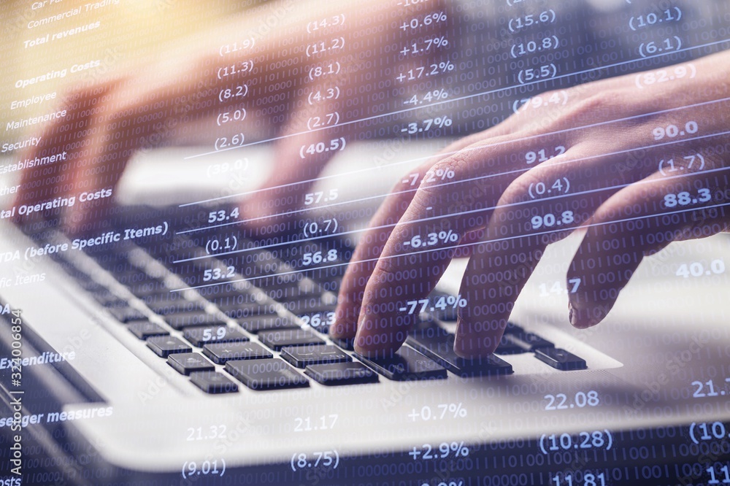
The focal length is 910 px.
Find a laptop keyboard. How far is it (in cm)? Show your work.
Position in the image: (275, 319)
Endpoints: (67, 271), (585, 366)
Apparent size = √((585 - 67)² + (366 - 271)²) = 527 px
True size ≈ 18.2 cm
Distance from the camera = focal length · true size / apparent size = 910 · 18.2 / 527 = 31.4 cm
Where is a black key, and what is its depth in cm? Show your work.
Position in the image: (453, 360)
Endpoints: (408, 336), (512, 372)
Apparent size = √((512 - 408)² + (372 - 336)²) = 110 px
True size ≈ 3.5 cm
Distance from the camera = focal length · true size / apparent size = 910 · 3.5 / 110 = 29.0 cm
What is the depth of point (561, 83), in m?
0.298
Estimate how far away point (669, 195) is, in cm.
27.1
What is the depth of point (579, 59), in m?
0.298
